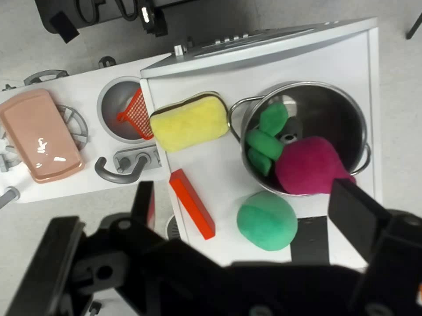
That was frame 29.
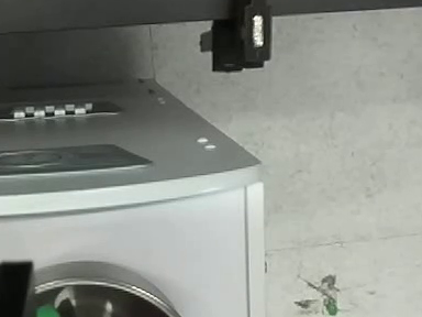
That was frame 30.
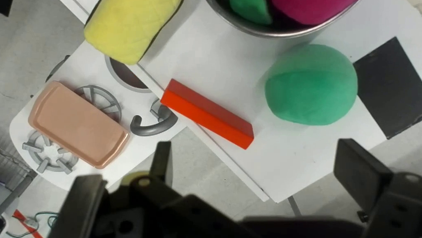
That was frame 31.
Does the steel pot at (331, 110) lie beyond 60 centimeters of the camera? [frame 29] No
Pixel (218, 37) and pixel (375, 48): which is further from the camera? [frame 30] pixel (375, 48)
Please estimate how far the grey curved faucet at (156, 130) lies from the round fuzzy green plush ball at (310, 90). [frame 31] Somewhere around 38.0 centimeters.
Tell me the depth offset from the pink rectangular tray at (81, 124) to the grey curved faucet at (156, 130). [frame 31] -15.4 centimeters, approximately.
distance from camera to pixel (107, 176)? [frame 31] Roughly 79.9 centimeters.
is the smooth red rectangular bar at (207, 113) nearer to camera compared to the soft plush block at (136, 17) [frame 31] No
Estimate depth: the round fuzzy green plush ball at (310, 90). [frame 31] The round fuzzy green plush ball at (310, 90) sits about 21.8 centimeters away.
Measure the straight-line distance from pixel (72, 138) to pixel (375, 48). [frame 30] Best guess: 77.2 centimeters.
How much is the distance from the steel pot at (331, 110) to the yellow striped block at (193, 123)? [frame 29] About 14.2 centimeters.
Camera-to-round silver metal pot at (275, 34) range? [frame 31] Depth: 20.7 centimeters.
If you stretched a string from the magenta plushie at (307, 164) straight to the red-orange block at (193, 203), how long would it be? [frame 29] Around 14.0 centimeters.
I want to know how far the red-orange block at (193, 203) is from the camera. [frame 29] I'd estimate 38.3 centimeters.
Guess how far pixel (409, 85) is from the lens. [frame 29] Approximately 114.7 centimeters.
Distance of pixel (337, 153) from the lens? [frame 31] Estimated at 16.4 centimeters.
